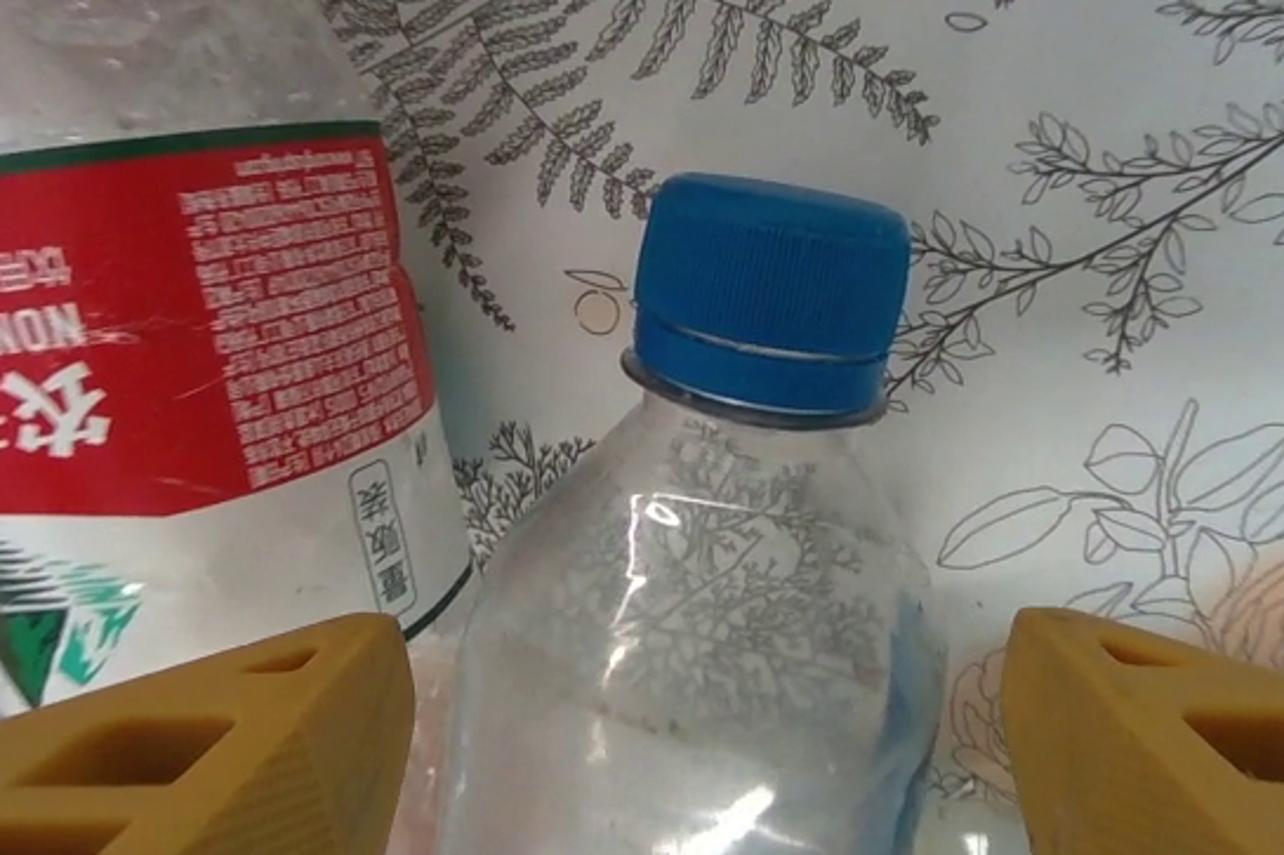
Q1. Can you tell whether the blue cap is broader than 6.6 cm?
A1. No

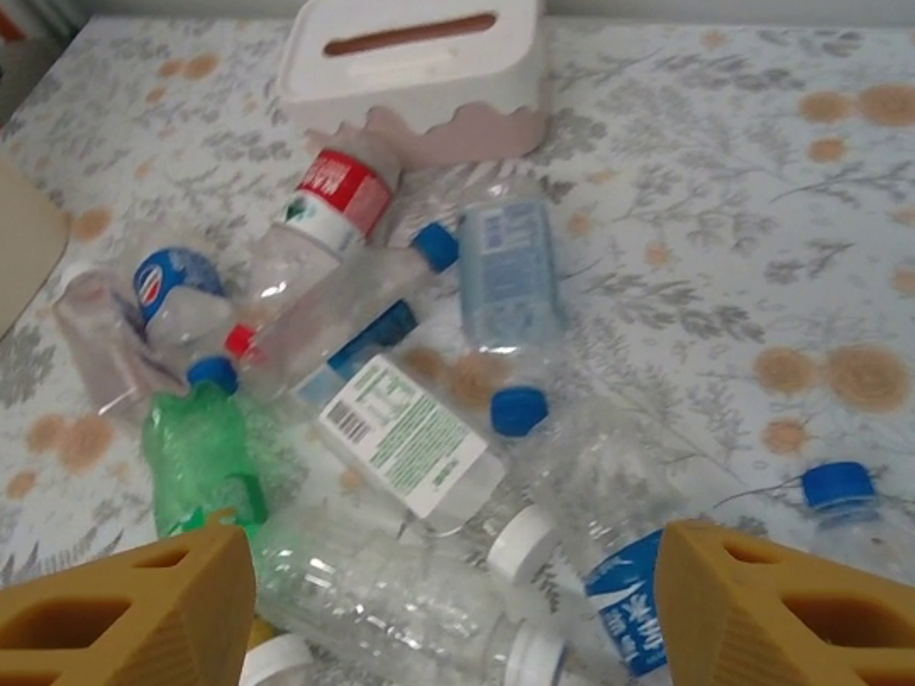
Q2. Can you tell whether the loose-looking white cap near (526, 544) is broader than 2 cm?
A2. Yes

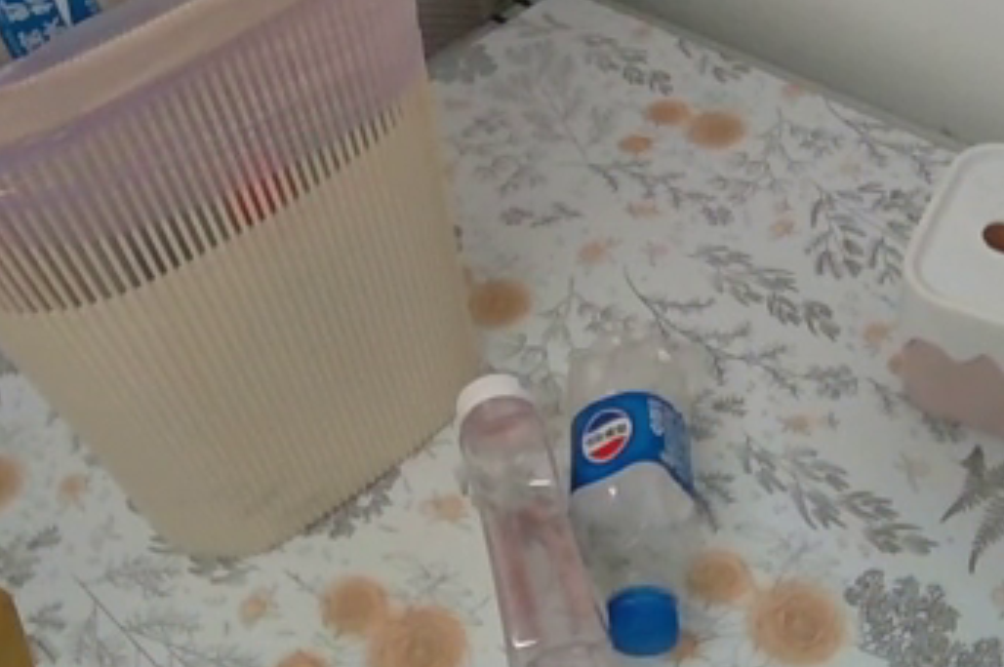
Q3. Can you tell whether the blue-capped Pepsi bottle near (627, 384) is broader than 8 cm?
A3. No

